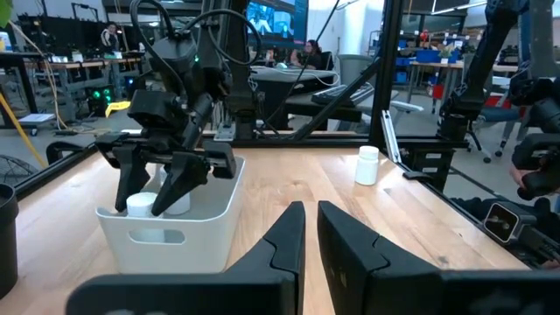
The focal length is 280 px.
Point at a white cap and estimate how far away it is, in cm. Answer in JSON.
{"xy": [141, 201], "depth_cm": 32.9}
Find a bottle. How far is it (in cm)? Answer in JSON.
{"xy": [368, 157], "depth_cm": 55.7}
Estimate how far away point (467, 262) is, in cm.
36.5
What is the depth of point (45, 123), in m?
3.51
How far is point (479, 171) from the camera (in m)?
2.63
